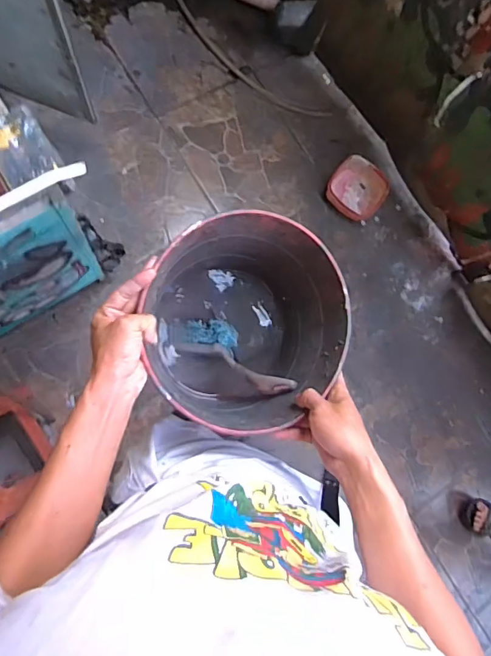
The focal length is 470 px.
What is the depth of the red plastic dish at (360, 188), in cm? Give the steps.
Opposite edges: (375, 166), (338, 212)
Actual size ≈ 21.2 cm
Size in the image = √((375 − 338)² + (212 − 166)²) = 59 px
Distance from the camera = focal length × actual size ÷ size in the image = 470 × 21.2 ÷ 59 = 168.9 cm
